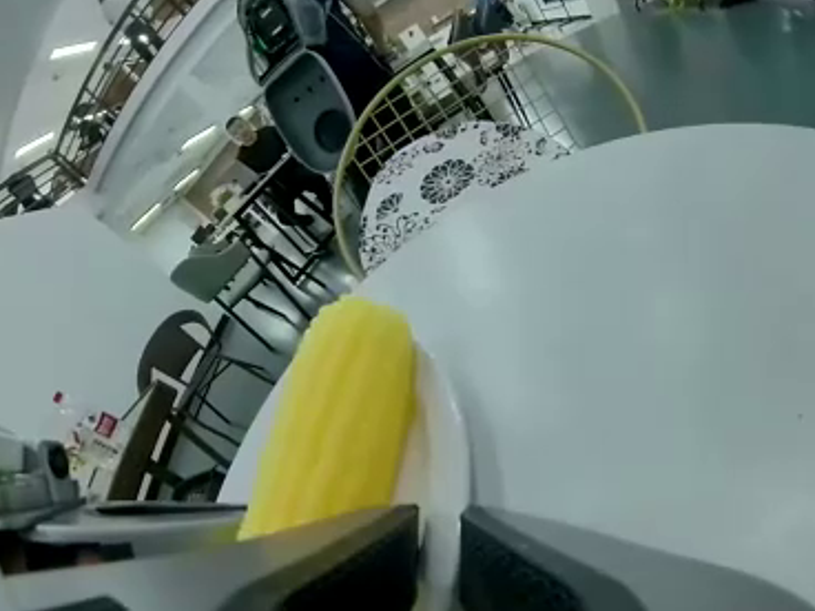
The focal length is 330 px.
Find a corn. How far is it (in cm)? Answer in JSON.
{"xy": [333, 454], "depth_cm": 11.9}
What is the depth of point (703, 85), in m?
1.317
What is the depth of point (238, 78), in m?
3.005
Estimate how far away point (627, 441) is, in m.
0.103
